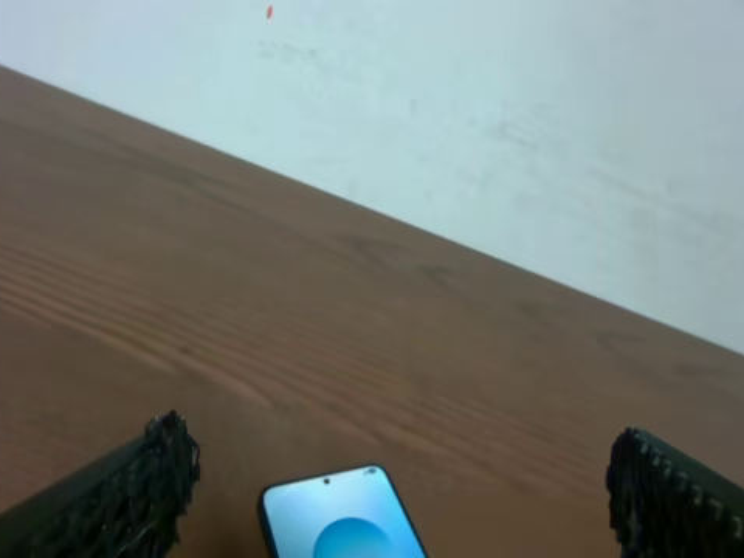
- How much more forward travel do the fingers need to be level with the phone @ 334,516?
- 10.5 cm in the pointing direction.
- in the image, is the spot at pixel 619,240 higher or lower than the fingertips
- The spot at pixel 619,240 is higher in the image.
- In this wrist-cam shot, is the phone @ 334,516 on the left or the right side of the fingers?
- Left.
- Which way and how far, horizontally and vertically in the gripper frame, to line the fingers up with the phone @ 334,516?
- You'd move 3.4 cm left and 14.9 cm down.
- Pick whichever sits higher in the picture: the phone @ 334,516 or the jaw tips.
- The jaw tips are higher in the picture.
